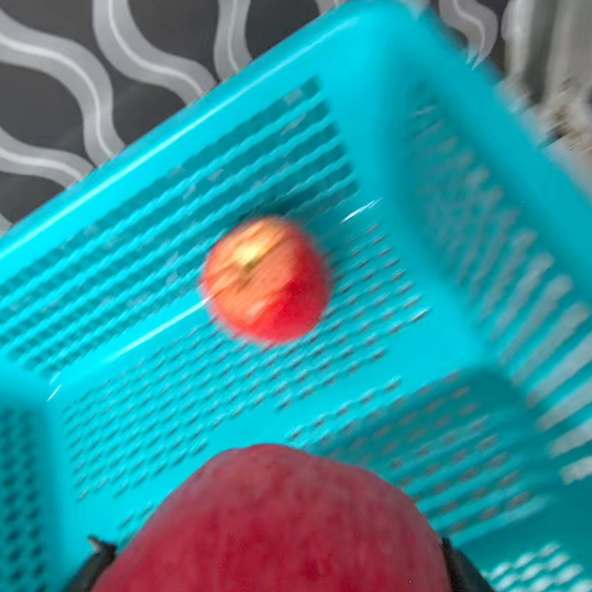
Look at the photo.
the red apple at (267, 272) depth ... 24 centimetres.
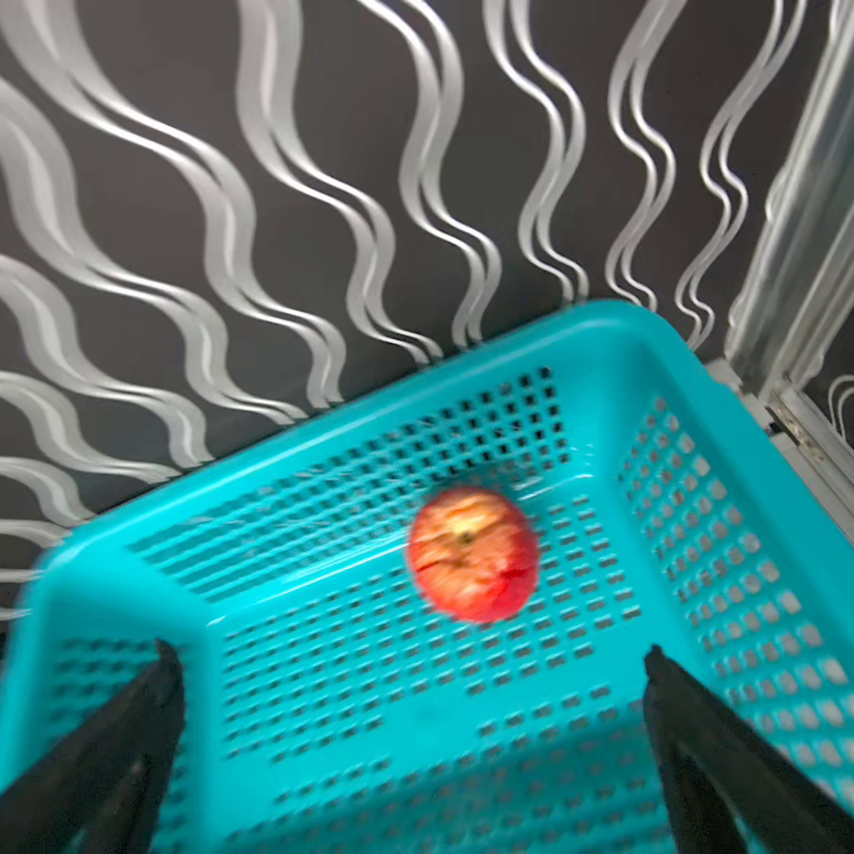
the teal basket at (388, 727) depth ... 26 centimetres.
